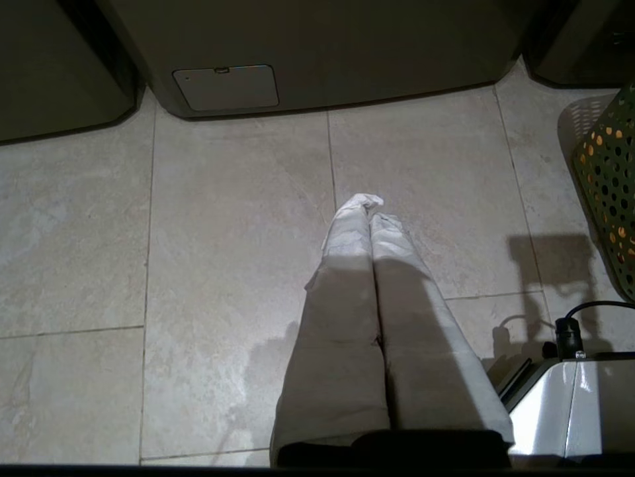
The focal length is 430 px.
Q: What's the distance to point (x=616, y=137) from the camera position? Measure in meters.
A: 0.620 m.
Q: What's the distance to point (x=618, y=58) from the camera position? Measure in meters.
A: 0.737 m.
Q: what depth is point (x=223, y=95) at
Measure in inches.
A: 30.0 in.
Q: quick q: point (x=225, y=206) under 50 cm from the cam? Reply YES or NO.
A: NO.
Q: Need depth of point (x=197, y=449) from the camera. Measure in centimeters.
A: 67.6 cm.
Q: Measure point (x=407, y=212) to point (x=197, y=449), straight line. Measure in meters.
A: 0.517 m.
